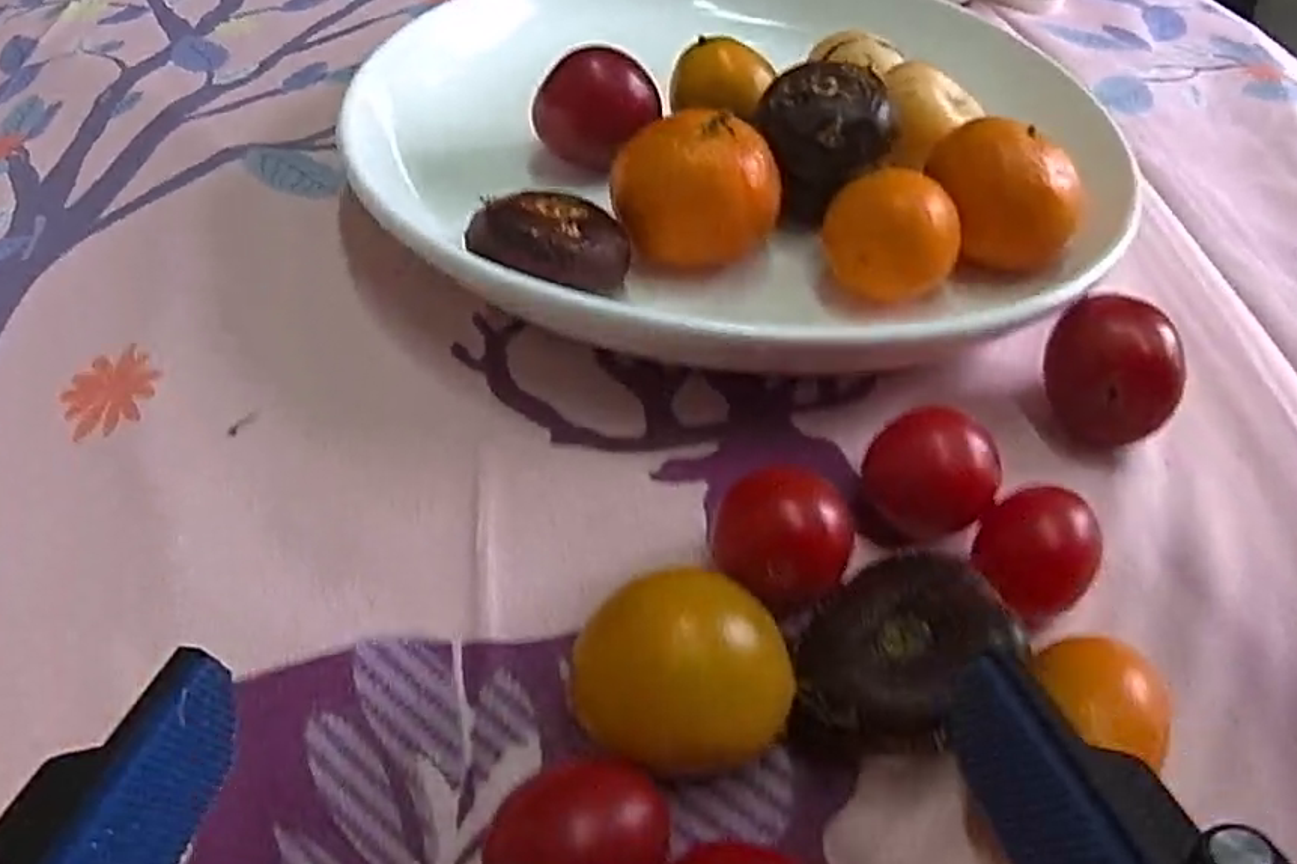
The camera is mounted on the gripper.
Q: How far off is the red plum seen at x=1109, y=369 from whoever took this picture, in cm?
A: Roughly 20.0 centimeters
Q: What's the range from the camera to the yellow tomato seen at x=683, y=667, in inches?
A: Roughly 5.7 inches
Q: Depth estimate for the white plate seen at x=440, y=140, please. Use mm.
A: Roughly 294 millimeters
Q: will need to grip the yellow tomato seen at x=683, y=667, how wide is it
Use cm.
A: Roughly 3.8 centimeters
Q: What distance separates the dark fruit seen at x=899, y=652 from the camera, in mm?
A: Roughly 152 millimeters
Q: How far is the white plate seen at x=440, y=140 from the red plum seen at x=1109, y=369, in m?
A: Roughly 0.214 meters
